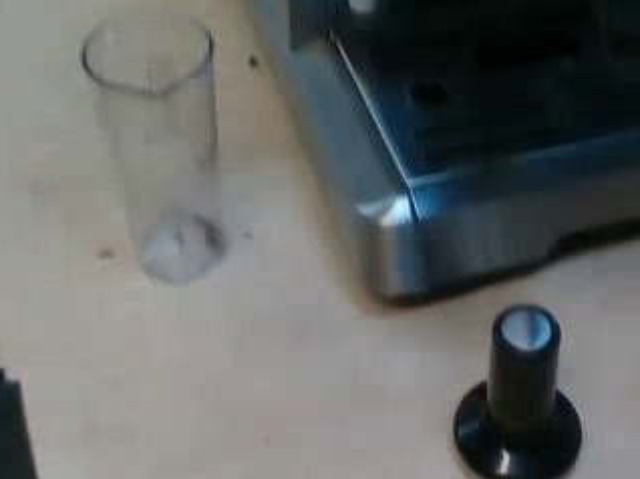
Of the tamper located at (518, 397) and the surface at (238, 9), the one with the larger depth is the surface at (238, 9).
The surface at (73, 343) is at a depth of 53 centimeters.
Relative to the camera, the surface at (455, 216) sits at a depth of 50 centimeters.
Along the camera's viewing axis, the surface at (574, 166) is 51 centimeters out.
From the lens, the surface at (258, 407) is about 50 centimeters away.
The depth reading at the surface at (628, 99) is 54 centimeters.
